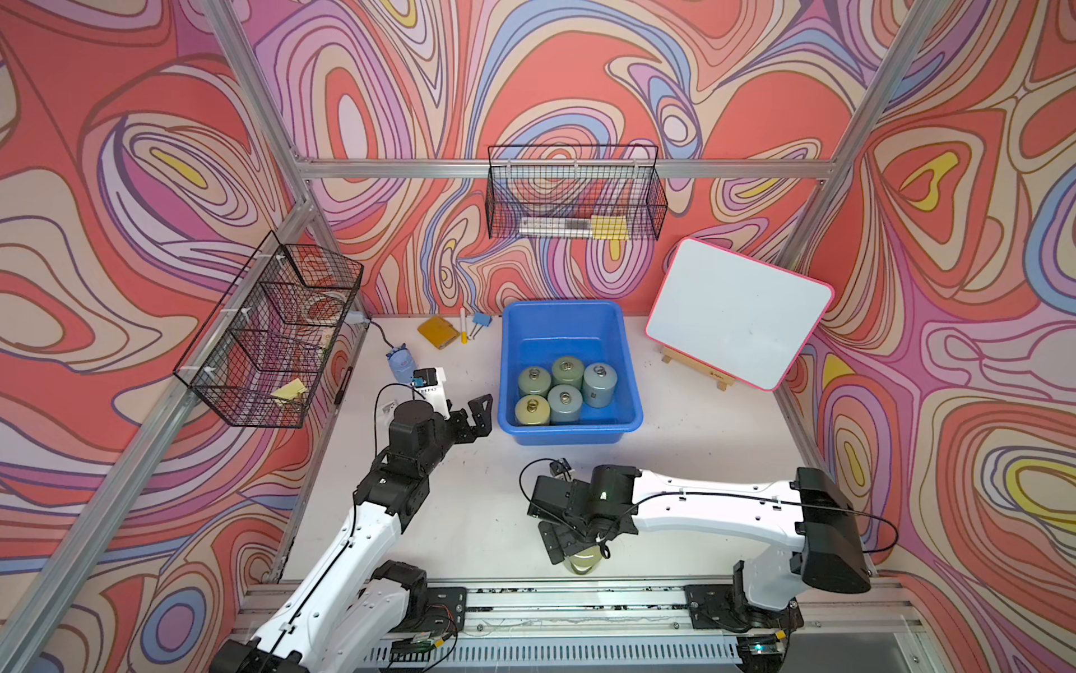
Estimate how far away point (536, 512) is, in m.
0.576
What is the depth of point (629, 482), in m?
0.514
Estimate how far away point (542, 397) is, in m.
0.939
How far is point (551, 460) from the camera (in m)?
0.661
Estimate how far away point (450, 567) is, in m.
0.886
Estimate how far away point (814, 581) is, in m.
0.443
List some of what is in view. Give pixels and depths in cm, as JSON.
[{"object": "blue-grey tea canister", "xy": [565, 401], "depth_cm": 92.7}, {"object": "pink framed whiteboard", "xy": [751, 330], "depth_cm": 97.0}, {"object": "wooden whiteboard stand", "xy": [668, 355], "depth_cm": 108.0}, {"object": "blue plastic basket", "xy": [533, 333], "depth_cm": 114.8}, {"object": "small blue clip", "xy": [480, 319], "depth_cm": 121.4}, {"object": "yellow sticky note pad", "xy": [440, 333], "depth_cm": 117.5}]
